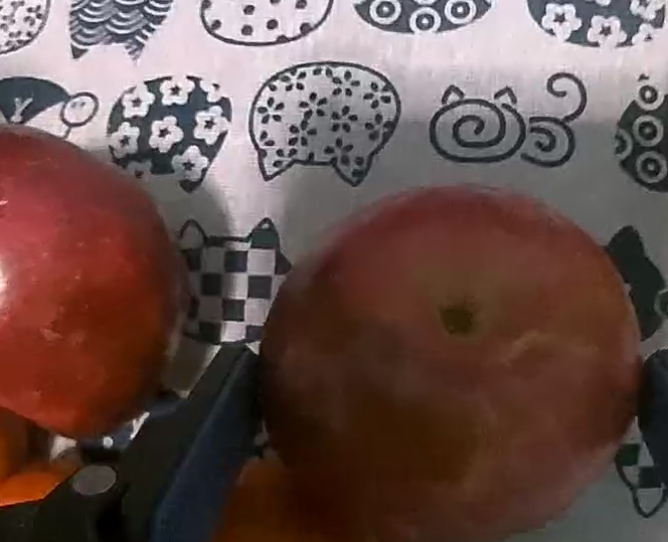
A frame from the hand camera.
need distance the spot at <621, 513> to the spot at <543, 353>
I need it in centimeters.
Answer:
Around 7.6cm
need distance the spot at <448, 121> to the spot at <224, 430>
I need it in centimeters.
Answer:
Around 10.2cm
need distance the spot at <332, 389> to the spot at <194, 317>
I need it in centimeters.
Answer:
Around 7.7cm
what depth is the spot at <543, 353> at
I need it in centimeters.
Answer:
Around 9.4cm
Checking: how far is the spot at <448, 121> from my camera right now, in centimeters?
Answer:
Around 16.1cm
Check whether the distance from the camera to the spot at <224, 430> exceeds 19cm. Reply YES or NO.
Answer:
NO
